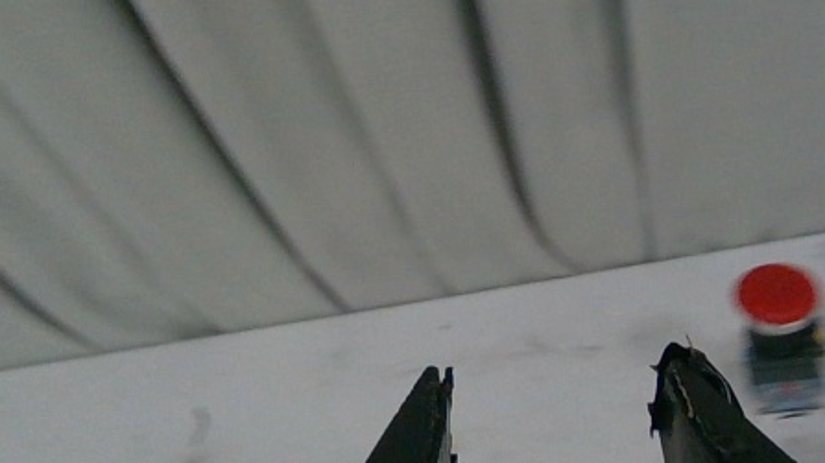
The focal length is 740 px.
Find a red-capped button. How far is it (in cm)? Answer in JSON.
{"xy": [774, 292], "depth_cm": 34.5}
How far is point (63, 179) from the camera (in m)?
0.47
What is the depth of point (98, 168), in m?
0.45
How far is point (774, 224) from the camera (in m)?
0.46
